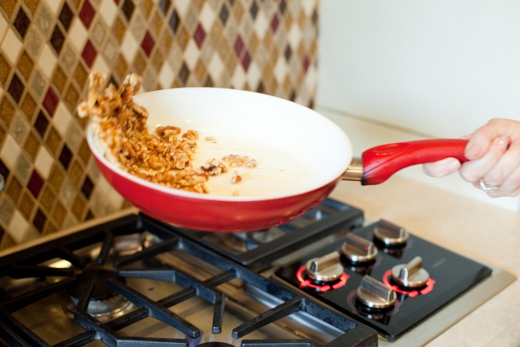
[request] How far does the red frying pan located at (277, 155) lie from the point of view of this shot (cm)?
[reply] around 107.4 cm
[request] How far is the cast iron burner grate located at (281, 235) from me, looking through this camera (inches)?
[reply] around 48.9 in
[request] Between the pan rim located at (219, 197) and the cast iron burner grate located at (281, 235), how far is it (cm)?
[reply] around 33.4 cm
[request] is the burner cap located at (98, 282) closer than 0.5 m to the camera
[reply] no
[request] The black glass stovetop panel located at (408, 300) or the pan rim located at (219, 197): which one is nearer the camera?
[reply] the pan rim
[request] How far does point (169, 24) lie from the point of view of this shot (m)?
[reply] around 1.272 m
